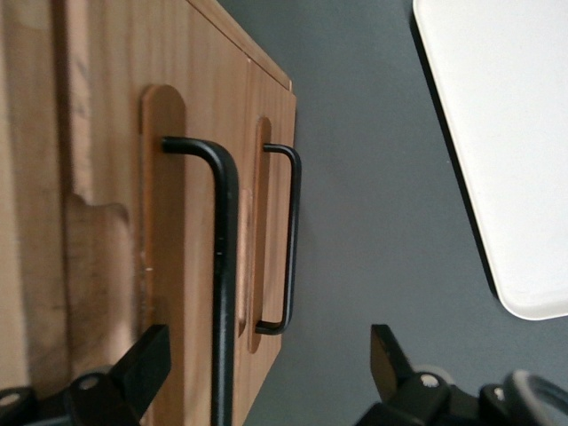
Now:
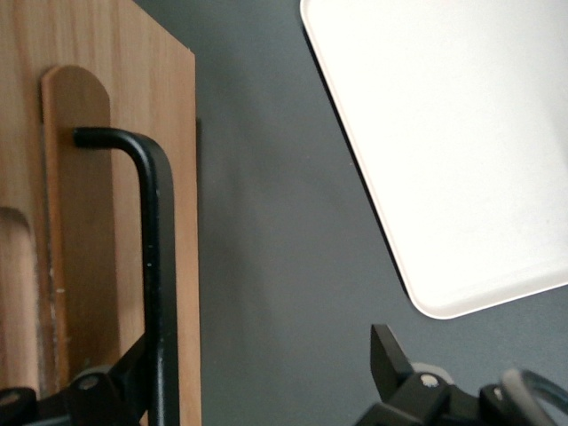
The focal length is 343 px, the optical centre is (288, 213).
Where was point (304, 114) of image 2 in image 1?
[405, 108]
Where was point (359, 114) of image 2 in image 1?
[463, 110]
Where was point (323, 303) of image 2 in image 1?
[406, 295]
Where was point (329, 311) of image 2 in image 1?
[412, 303]
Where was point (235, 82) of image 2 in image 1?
[336, 73]
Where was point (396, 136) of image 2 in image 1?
[500, 135]
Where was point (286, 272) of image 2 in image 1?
[371, 263]
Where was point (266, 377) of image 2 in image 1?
[342, 361]
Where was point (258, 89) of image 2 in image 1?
[359, 80]
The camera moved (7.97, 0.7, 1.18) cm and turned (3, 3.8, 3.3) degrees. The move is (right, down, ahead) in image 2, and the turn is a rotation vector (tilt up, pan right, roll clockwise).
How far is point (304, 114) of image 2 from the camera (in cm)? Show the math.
Match in image 1: (405, 108)
Lens distortion: small
Without the rotation = (405, 108) rotated by (-3, -3.8, -3.3) degrees = (373, 124)
Shift in x = 373 − 304 = 69 px
Pixels from centre = 373 − 288 = 85 px
Depth = (focal length × move right − pixels from centre × move ahead) / shift = (343 × 7.97 − 85 × 1.18) / 69 = (2733.71 − 100.3) / 69 = 2633.41 / 69 = 38.2 cm
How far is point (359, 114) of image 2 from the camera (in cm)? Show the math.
Match in image 1: (463, 110)
Lens distortion: small
Without the rotation = (463, 110) rotated by (-3, -3.8, -3.3) degrees = (428, 123)
Shift in x = 428 − 359 = 69 px
Pixels from centre = 428 − 288 = 140 px
Depth = (focal length × move right − pixels from centre × move ahead) / shift = (343 × 7.97 − 140 × 1.18) / 69 = (2733.71 − 165.2) / 69 = 2568.51 / 69 = 37.2 cm
